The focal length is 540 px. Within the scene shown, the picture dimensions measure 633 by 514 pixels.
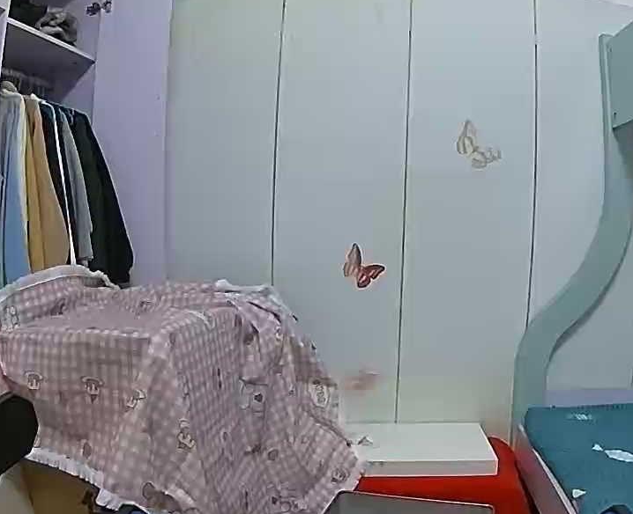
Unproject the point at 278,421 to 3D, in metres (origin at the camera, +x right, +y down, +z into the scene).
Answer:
(-0.100, 0.410, 1.326)

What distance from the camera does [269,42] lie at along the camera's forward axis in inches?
65.18

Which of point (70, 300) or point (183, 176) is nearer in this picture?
point (70, 300)

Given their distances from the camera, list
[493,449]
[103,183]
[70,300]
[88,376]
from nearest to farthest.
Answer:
[88,376] → [70,300] → [493,449] → [103,183]

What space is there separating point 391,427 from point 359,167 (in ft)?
2.65

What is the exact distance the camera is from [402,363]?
5.436 ft

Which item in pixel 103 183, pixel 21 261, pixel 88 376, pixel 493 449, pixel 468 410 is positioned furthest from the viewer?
pixel 468 410

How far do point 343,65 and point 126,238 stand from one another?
0.83 metres

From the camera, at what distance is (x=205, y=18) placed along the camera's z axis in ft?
5.49

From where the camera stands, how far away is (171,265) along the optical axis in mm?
1717

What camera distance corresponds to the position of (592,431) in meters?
1.36

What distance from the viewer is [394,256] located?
1644 mm

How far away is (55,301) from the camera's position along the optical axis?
1.23 meters

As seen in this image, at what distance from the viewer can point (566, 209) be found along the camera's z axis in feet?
5.13

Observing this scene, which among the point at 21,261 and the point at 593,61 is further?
the point at 593,61

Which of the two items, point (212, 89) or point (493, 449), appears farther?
point (212, 89)

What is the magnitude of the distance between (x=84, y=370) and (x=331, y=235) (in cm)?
89.2

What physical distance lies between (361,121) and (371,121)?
0.104ft

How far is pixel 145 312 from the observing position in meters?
1.13

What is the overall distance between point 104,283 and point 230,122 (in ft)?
2.04

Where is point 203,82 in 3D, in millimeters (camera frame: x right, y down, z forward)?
(-369, -573, 1681)

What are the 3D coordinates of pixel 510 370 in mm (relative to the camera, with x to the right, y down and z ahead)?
(611, 346, 1612)

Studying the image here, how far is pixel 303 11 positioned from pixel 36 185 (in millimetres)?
964
